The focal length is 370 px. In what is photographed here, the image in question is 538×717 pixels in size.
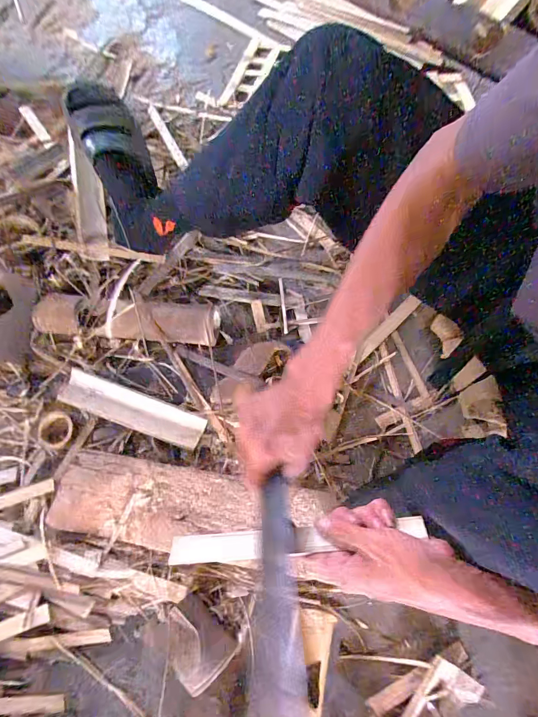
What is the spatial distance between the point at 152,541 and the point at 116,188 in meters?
0.613

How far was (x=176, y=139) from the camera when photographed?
0.811 metres

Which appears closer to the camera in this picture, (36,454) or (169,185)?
(36,454)

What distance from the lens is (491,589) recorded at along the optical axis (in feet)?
0.866

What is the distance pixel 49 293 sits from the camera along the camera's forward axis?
636 mm

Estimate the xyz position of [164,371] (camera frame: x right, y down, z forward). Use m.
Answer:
(-0.173, 0.025, 0.613)

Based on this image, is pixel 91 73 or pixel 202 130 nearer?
pixel 202 130

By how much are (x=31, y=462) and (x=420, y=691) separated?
26.12 inches

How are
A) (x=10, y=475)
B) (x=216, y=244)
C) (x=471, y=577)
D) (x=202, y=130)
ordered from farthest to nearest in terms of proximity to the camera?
(x=202, y=130) → (x=216, y=244) → (x=10, y=475) → (x=471, y=577)

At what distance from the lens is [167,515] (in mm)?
516

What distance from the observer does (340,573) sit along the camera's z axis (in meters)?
0.291

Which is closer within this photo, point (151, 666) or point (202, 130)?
point (151, 666)

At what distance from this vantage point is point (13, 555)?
19.72 inches

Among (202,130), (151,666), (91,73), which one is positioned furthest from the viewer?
(91,73)

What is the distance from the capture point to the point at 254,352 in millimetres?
621

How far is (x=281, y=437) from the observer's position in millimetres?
339

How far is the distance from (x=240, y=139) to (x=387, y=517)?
0.612 metres

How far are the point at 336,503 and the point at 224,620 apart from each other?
8.87 inches

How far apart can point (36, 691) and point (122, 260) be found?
2.227 feet

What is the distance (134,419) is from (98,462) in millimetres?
84

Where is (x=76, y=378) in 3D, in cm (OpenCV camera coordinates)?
(-31.4, 3.7, 60.2)

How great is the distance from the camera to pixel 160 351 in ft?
2.074

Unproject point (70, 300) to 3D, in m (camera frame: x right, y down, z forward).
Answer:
(-0.339, -0.095, 0.645)
